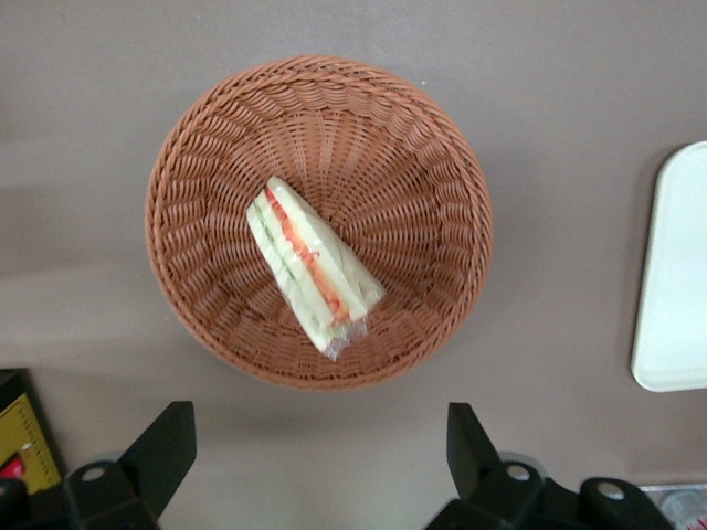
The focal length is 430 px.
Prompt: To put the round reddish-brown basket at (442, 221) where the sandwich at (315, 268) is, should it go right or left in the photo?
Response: left

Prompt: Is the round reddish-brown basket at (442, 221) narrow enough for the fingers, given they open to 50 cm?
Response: yes

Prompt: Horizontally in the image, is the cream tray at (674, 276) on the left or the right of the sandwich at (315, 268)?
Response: right

